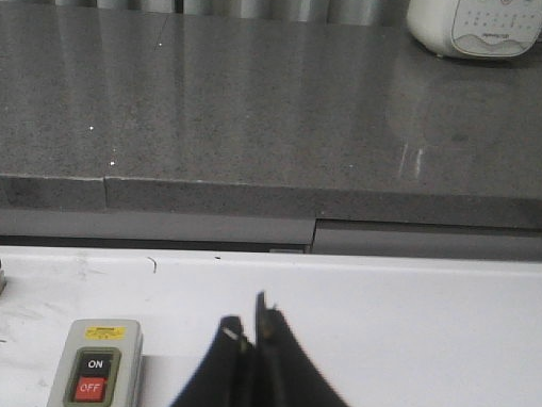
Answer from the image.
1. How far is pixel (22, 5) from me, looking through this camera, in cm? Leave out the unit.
96.2
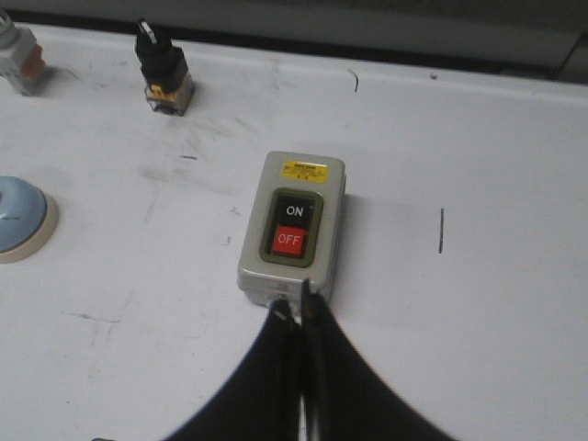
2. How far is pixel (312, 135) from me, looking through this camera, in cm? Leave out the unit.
38.2
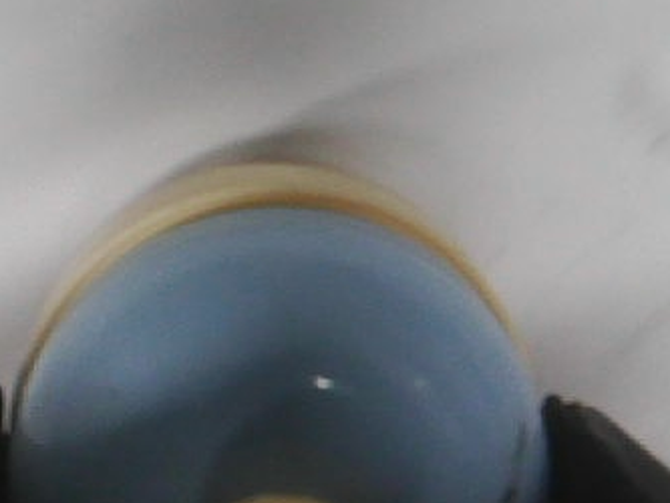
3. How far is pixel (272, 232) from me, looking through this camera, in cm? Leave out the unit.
9.9
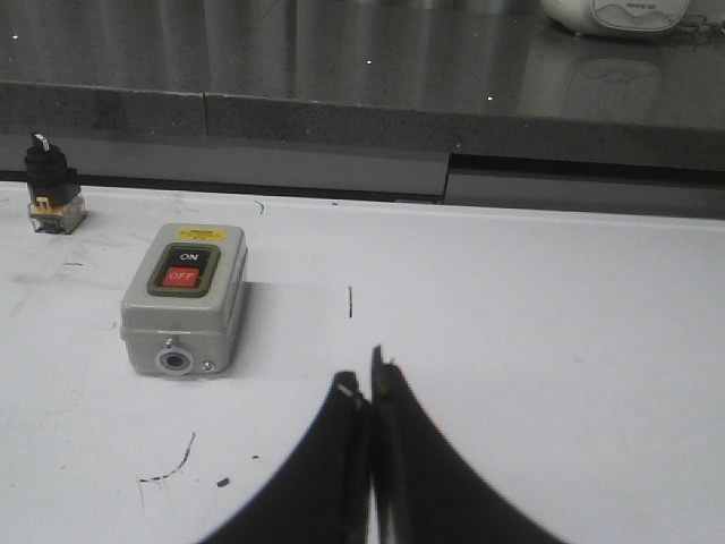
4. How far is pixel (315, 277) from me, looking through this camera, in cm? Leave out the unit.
42.8
